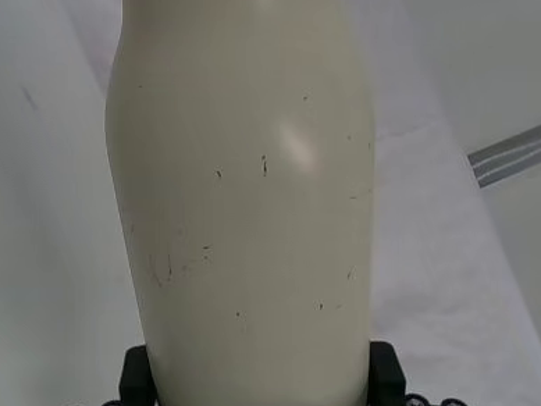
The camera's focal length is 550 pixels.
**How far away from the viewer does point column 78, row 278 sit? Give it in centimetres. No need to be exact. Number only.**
32

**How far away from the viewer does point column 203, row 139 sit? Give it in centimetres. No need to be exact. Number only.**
11

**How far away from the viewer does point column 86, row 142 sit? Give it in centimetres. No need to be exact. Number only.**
42

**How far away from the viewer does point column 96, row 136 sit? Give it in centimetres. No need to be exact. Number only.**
45

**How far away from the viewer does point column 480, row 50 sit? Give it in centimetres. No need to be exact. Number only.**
70

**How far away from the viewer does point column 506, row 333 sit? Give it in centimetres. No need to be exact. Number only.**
60

